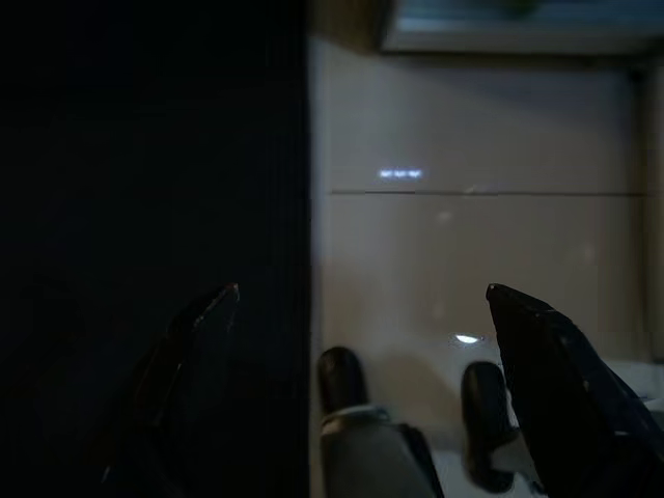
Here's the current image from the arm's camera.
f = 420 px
(1) Does the camera see the surface at [581, 97] from a shorter distance than the surface at [314, 159]?
Solution: No.
(2) Of the surface at [172, 483] and the surface at [451, 404], which sits deeper in the scene?
Solution: The surface at [451, 404].
(3) Report the depth value at the surface at [153, 419]. Report lengths in m. Round it.
Solution: 0.07 m.
(4) Distance between the surface at [153, 419] and the surface at [488, 413] please
Report lengths in m. Round it.
Solution: 0.61 m.
(5) depth of the surface at [488, 413]
Report lengths in m. Round it.
Solution: 0.58 m.
(6) Tell me the distance from the viewpoint to the surface at [289, 430]. Report lengths in m. Round it.
Solution: 0.63 m.
